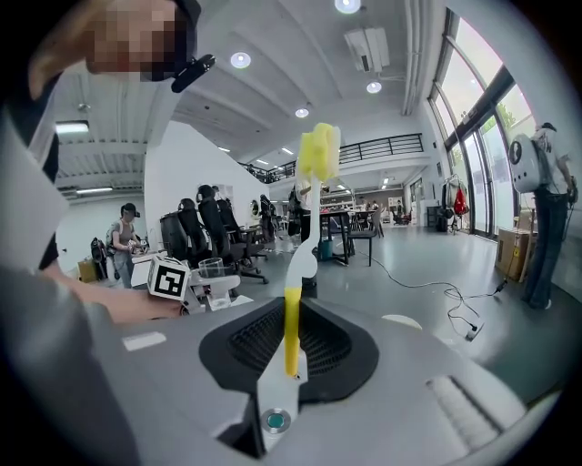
Query: Estimate how far from the lens the brush at <293, 328> is. [m] Digits only.
Result: 0.10
Query: How far into the scene is the cup at <210, 266>, counting from the camera? [m] Digits only.
Result: 0.27
Query: please estimate depth for the spot at pixel <282, 263>
[m] Digits only.
Result: 2.12
